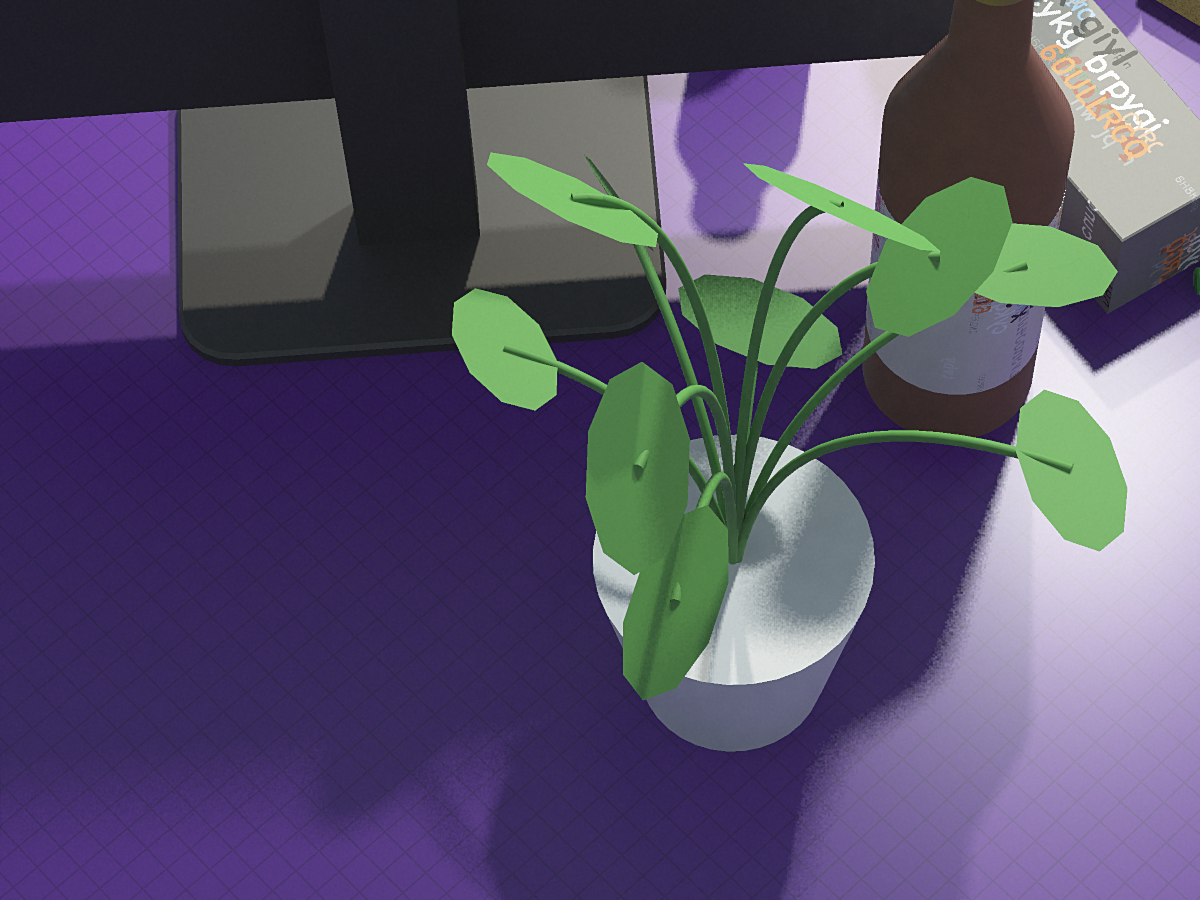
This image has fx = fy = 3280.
Is the camera more than 90 centimeters away from the point at (1054, 271)? True or false?
true

Farther one, the point at (254, 243) or the point at (951, 214)?
the point at (254, 243)

Quick one: depth of the monitor at (413, 169)? No need to be exact.
144 centimeters

Estimate how far from the lens the point at (913, 262) is. No need to be exact.
111 centimeters

depth of the point at (433, 172)
No need to be exact.
144 centimeters

How far away from the viewer does the point at (620, 579) sit? No need to be exact.
130 centimeters

